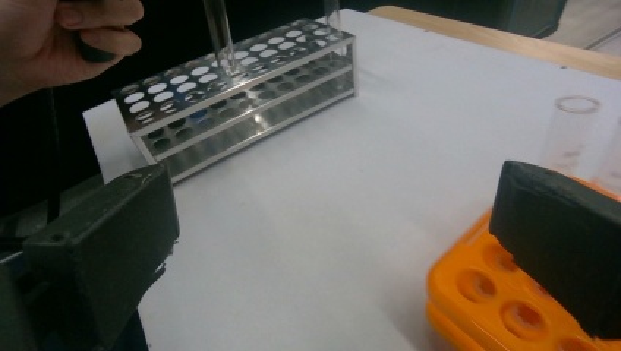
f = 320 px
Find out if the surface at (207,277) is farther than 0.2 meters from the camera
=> Yes.
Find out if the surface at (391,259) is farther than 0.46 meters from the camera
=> No.
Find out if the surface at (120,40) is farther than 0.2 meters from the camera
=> Yes.
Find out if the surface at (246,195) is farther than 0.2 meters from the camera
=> Yes.
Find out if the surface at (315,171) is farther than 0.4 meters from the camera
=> No.
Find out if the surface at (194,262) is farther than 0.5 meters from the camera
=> No.
